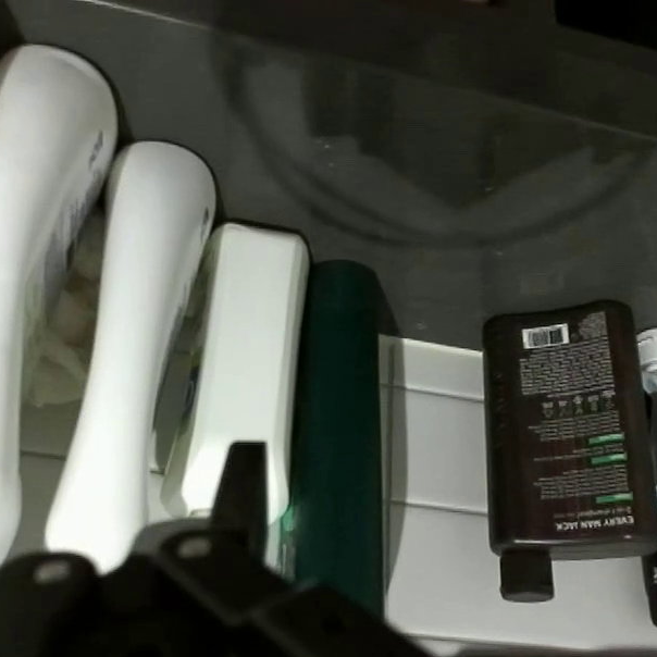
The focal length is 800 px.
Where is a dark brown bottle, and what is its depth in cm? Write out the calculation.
Location: (565, 446)
Edges: (549, 311), (579, 558)
Size in pixels = sqrt((579 - 549)^2 + (558 - 311)^2) = 249 px
Physical size ≈ 13.8 cm
Distance = focal length * physical size / size in pixels = 800 * 13.8 / 249 = 44.3 cm
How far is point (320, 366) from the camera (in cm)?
39.3
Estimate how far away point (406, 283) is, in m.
0.44
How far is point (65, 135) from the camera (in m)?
0.29
